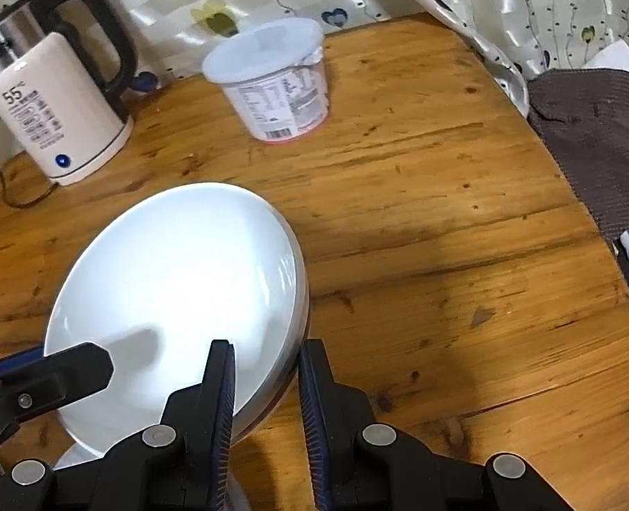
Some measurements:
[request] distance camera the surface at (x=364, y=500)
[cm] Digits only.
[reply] 6.9
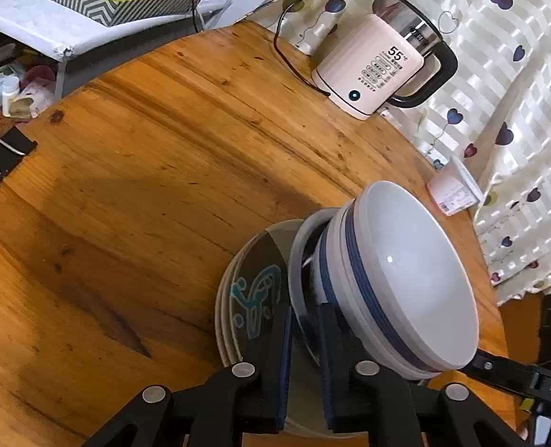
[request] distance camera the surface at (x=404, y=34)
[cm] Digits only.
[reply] 37.9
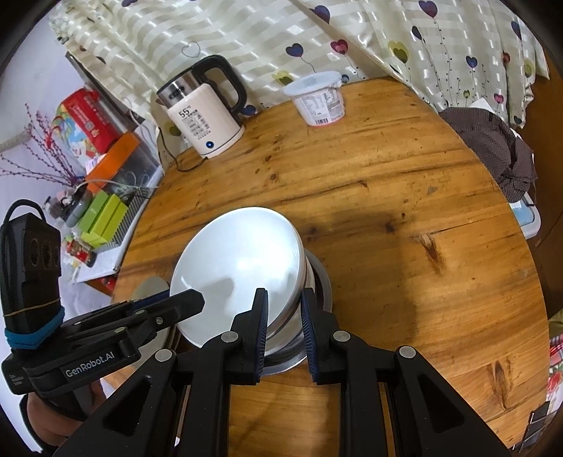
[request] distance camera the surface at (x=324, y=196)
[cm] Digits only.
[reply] 27.8
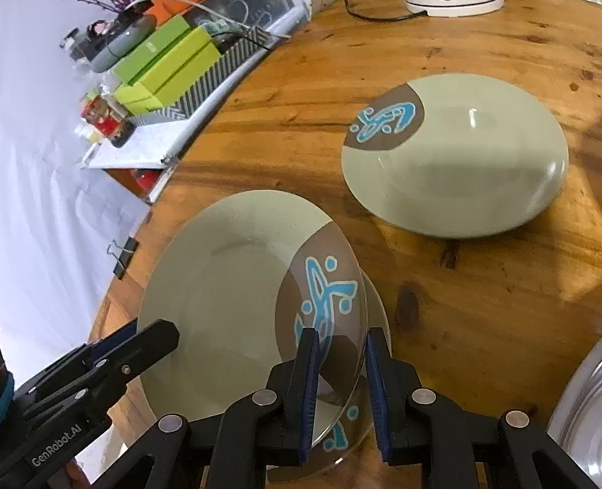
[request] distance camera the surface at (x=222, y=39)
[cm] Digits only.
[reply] 46.2
